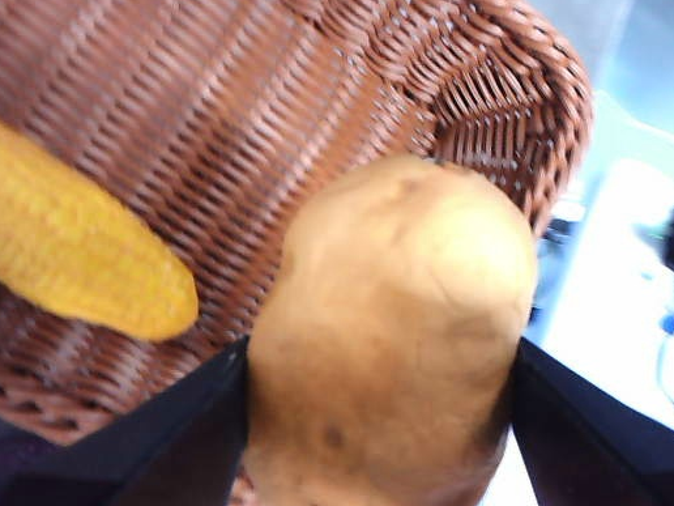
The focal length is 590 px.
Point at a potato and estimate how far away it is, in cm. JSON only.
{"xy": [388, 326], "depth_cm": 10.6}
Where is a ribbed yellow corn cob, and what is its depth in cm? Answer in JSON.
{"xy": [39, 228], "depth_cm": 21.0}
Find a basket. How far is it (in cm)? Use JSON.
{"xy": [383, 37], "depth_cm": 28.9}
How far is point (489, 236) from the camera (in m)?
0.107
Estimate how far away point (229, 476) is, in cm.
11.4
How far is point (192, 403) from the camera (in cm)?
10.2
